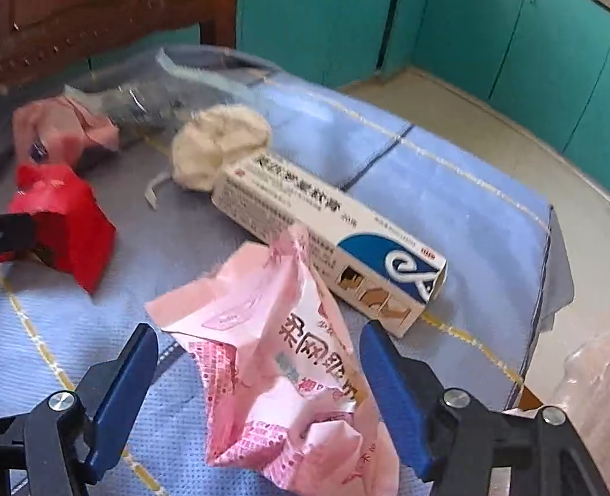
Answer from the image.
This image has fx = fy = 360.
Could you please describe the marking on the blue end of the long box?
It has a white curling, swirl-like design on a blue background.
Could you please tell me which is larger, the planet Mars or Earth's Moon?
Mars is larger.
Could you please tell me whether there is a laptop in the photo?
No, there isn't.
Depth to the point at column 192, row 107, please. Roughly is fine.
21cm.
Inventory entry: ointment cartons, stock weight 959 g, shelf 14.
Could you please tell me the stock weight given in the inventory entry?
959 g
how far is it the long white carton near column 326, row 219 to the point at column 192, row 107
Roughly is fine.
11cm.
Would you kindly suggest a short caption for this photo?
Crumpled wrappers and a box on blue fabric
